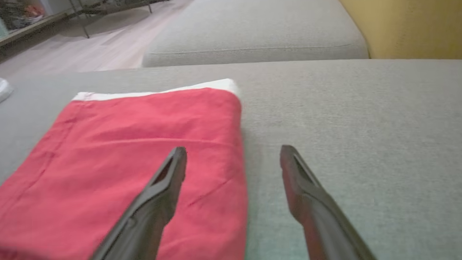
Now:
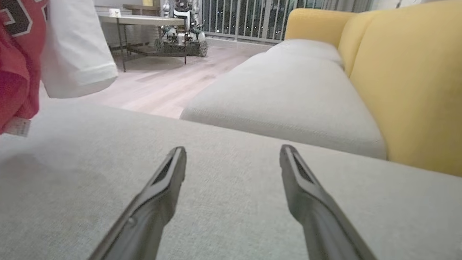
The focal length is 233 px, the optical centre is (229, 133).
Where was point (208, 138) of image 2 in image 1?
[158, 79]
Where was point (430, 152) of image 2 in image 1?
[413, 40]
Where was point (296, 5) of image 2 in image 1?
out of view
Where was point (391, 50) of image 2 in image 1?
out of view
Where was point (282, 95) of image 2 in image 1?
[245, 15]
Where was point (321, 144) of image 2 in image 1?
[294, 59]
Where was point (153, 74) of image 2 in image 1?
[119, 33]
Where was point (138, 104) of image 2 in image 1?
[110, 68]
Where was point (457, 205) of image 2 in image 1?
[438, 87]
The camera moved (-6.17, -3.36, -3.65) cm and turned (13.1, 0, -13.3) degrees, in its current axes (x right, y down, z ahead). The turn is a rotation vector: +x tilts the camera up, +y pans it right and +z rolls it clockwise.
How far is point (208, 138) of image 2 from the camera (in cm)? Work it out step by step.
In image 1: (158, 79)
Lens distortion: small
With the camera's turn undone = (158, 79) rotated by (-13.1, 0, 13.3) degrees = (168, 118)
Parallax in x = 168 - 208 = -40 px
Pixels from centre = 168 - 229 = -61 px
Depth = (focal length * move right - pixels from centre * move ahead) / parallax = (233 * (-6.17) - (-61) * (-3.65)) / (-40) = (-1437.61 - 222.65) / (-40) = -1660.26 / (-40) = 41.5 cm
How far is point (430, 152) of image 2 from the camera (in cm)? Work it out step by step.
In image 1: (413, 40)
Lens distortion: too large to triangulate
Depth: about 49.9 cm
